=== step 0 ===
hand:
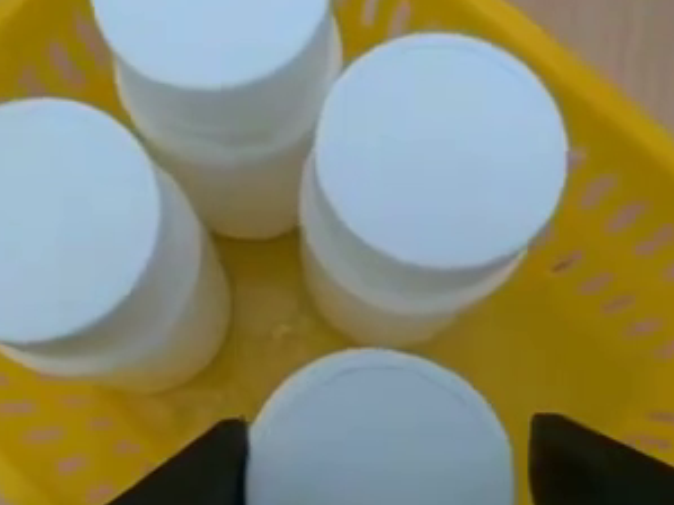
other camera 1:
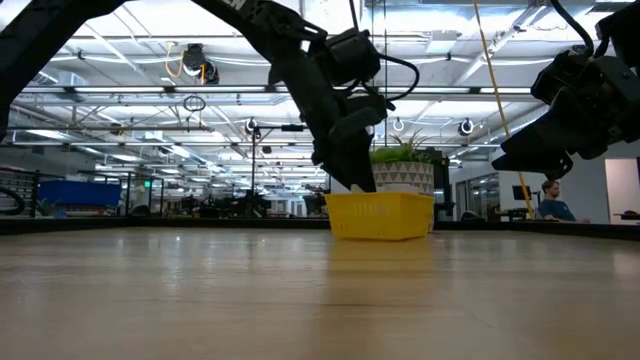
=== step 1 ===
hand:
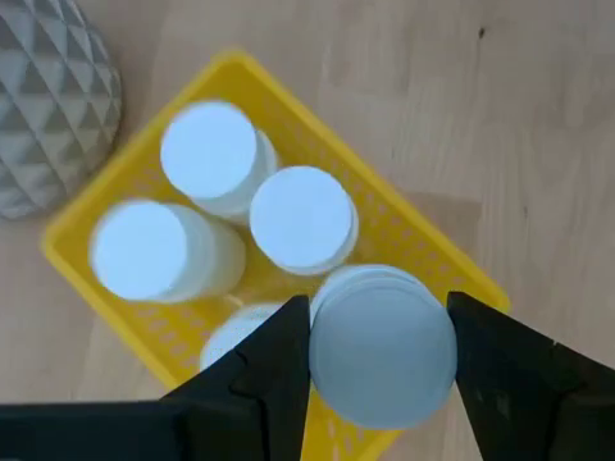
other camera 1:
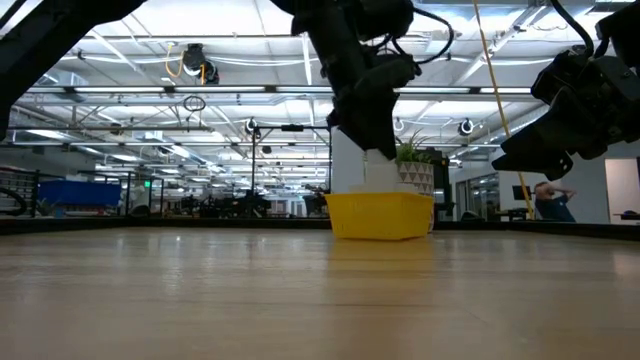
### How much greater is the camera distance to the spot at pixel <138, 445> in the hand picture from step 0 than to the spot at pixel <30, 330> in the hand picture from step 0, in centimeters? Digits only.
6.6

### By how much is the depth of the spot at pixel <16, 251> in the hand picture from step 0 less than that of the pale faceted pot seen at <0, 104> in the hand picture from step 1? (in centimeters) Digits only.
6.3

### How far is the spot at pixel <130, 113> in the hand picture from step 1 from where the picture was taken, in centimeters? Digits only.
23.4

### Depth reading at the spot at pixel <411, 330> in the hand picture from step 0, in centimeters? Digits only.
14.2

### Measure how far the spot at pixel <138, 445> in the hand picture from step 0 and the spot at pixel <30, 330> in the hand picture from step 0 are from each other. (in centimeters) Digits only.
7.4

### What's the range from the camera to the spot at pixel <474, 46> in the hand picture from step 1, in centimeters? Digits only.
22.3

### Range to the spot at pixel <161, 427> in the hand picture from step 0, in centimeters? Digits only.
16.2

